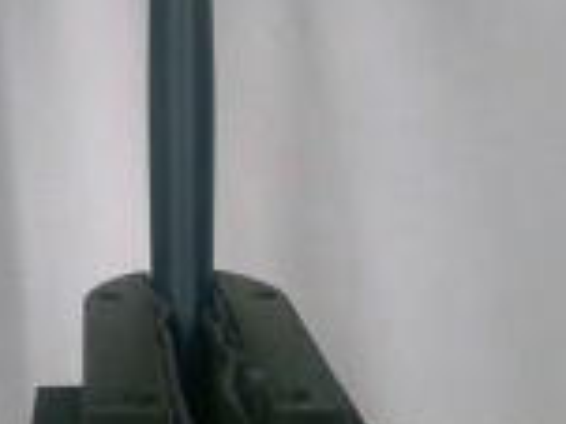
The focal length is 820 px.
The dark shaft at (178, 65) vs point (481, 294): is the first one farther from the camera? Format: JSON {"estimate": false}
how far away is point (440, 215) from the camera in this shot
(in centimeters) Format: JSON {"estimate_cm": 18.8}
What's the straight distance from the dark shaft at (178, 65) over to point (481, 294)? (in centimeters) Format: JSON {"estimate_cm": 10.8}
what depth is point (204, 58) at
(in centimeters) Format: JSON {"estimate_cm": 9.2}
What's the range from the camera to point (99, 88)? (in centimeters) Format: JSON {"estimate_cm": 19.6}
